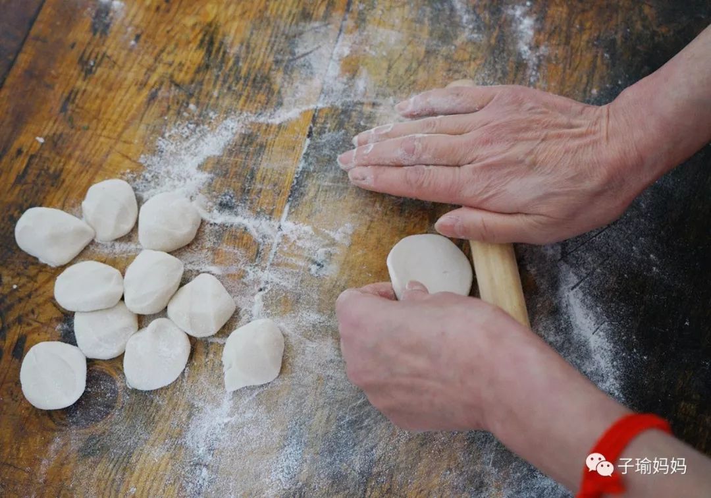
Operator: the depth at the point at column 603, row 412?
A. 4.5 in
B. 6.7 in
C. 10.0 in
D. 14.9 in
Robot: D.
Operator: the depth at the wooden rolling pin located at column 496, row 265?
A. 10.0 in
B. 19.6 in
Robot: B.
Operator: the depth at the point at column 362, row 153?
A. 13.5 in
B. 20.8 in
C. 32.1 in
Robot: B.
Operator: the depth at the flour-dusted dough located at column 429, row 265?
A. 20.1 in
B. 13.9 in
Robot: A.
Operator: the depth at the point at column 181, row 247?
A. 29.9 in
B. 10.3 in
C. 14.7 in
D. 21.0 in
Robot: D.
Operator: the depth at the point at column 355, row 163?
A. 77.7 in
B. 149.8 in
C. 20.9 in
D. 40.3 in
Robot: C.
